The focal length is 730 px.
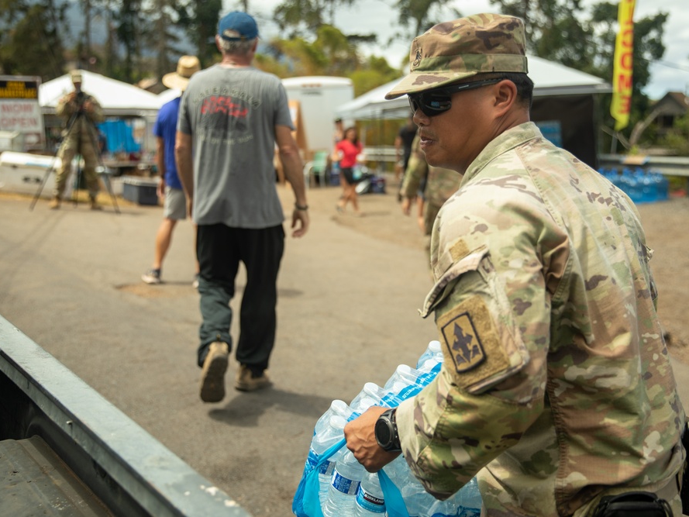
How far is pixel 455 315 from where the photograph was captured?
1531 millimetres

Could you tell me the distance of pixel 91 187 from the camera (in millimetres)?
13500

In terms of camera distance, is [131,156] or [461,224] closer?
[461,224]

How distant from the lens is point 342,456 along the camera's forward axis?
198 centimetres

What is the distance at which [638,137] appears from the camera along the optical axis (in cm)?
3908

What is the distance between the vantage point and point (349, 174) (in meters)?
14.8

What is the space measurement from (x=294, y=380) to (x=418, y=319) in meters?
1.90

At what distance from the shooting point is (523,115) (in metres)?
1.81

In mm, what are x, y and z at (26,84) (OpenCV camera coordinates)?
(-6979, -3830, 15904)

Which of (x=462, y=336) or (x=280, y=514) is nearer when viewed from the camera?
(x=462, y=336)

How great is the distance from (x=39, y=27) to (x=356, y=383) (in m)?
51.4

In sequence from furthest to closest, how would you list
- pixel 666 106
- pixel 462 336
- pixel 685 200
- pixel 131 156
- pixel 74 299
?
1. pixel 666 106
2. pixel 131 156
3. pixel 685 200
4. pixel 74 299
5. pixel 462 336

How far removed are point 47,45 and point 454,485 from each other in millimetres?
49362

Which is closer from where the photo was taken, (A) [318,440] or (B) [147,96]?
(A) [318,440]

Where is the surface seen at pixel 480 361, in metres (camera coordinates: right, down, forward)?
(0.27, 0.21, 1.47)

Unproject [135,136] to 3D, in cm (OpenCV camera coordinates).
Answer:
(-651, -379, 2260)

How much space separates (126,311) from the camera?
6.75 m

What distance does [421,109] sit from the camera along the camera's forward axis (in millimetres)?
1844

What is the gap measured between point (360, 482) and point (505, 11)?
144 feet

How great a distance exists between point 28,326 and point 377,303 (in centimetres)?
324

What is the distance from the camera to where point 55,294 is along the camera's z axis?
7.18 m

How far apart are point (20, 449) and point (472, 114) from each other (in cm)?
161

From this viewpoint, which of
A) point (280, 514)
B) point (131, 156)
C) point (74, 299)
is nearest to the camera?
point (280, 514)
